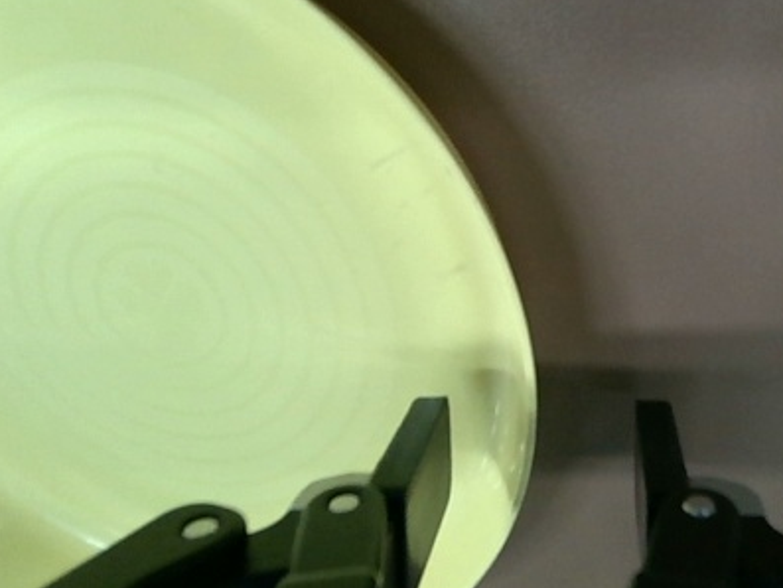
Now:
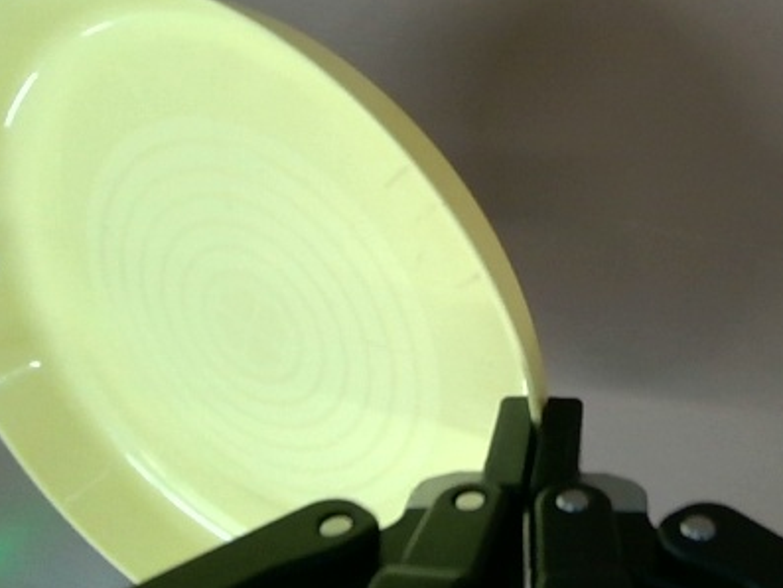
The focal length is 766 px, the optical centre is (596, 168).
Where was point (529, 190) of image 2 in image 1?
out of view
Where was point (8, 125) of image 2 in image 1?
out of view
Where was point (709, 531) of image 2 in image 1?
on the gripper
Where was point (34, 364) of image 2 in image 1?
out of view
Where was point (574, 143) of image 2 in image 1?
out of view
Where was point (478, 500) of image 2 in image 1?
on the gripper
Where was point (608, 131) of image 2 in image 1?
out of view
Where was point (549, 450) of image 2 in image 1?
on the gripper
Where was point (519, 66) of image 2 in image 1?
out of view
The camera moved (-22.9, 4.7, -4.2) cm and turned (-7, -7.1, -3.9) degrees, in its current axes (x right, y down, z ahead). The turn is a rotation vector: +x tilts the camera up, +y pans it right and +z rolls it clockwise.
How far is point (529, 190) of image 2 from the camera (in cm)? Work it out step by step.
Match in image 1: out of view, so can't triangulate
Depth by eye ≈ 31.3 cm
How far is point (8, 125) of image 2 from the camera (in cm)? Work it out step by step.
Match in image 1: out of view, so can't triangulate
Depth by eye ≈ 19.8 cm
